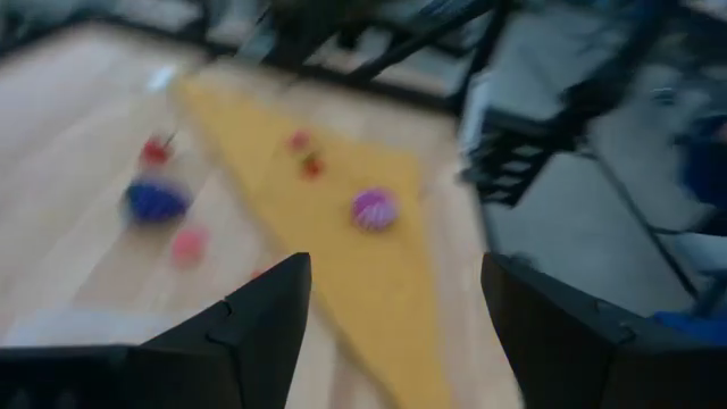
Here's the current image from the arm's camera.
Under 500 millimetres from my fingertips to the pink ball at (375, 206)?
yep
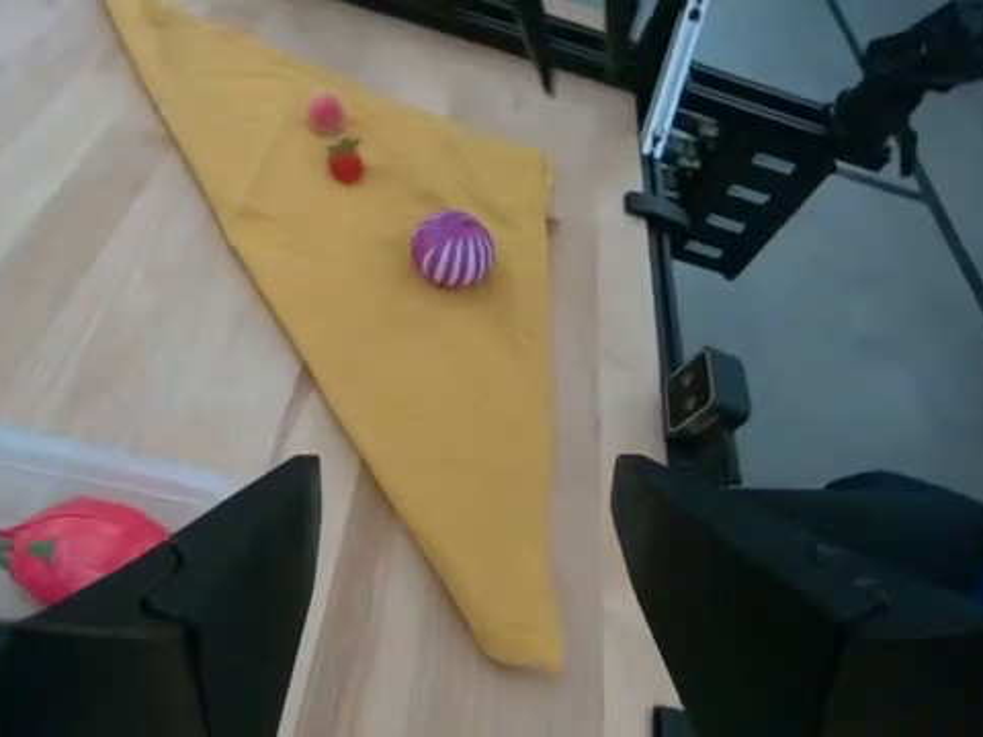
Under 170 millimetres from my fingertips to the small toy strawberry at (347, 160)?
nope
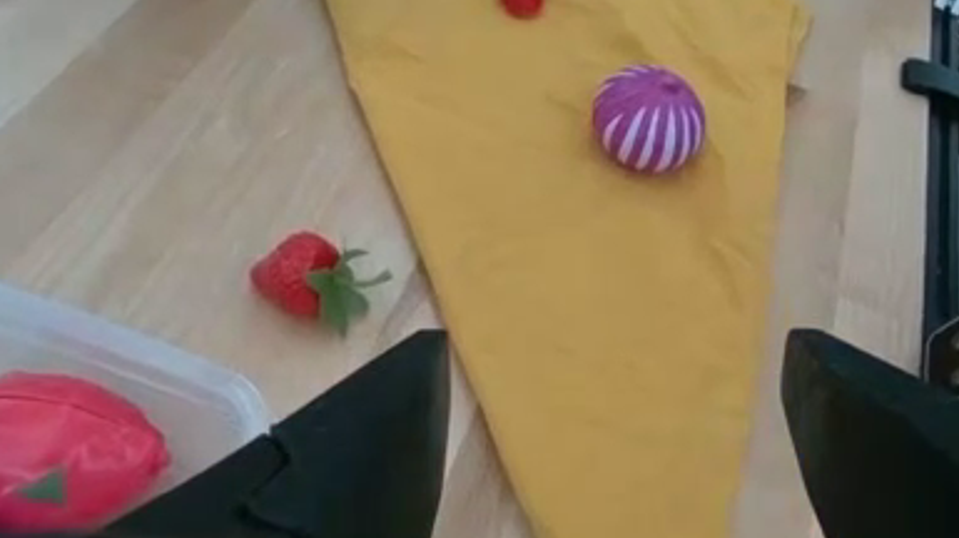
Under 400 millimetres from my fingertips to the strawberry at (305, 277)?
yep
